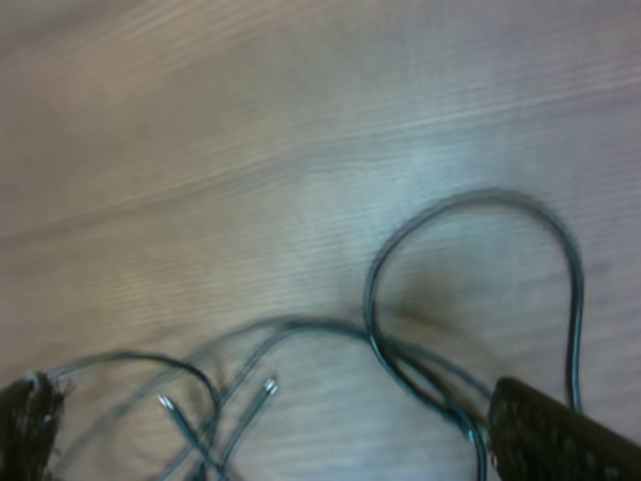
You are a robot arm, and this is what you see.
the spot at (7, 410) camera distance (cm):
7.1
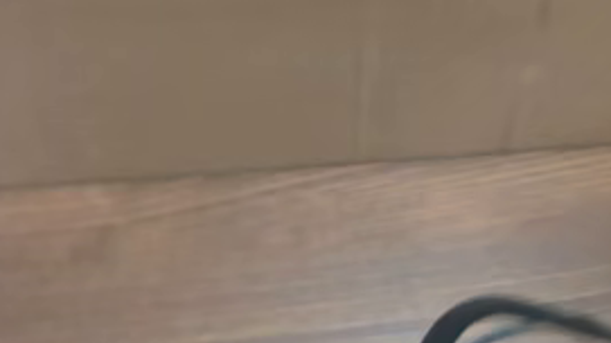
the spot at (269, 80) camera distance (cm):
61.2
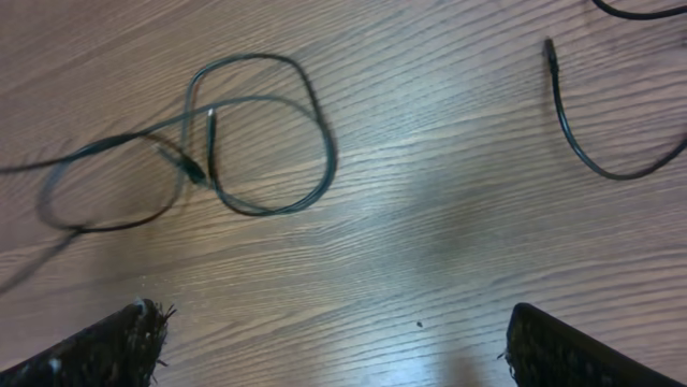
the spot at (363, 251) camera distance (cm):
38.1
